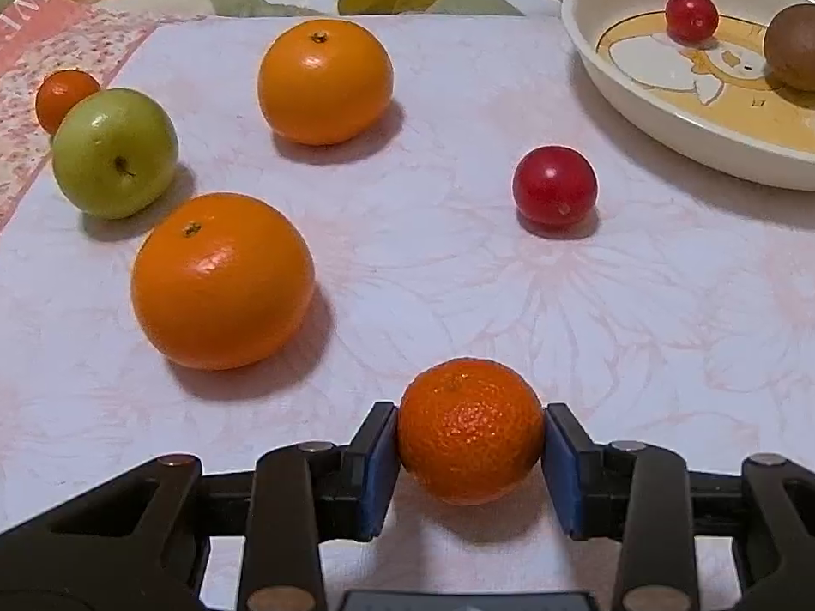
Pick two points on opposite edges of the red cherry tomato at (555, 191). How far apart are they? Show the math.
Real span ≈ 3.1 cm
Endpoints: (511, 191), (597, 191)
Span in pixels = 597 - 511 = 86 px
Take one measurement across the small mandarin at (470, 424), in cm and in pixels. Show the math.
Real span ≈ 3.2 cm
Endpoints: (470, 358), (470, 505)
Span in pixels = 505 - 358 = 147 px
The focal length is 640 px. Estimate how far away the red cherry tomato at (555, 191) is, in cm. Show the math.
Depth = focal length · real span / span in pixels = 640 · 3.1 / 86 = 23.1 cm
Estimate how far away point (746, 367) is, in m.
0.196
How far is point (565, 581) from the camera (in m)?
0.152
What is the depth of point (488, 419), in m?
0.126
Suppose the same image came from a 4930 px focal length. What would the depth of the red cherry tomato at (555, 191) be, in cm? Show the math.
Depth = focal length · real span / span in pixels = 4930 · 3.1 / 86 = 177.7 cm
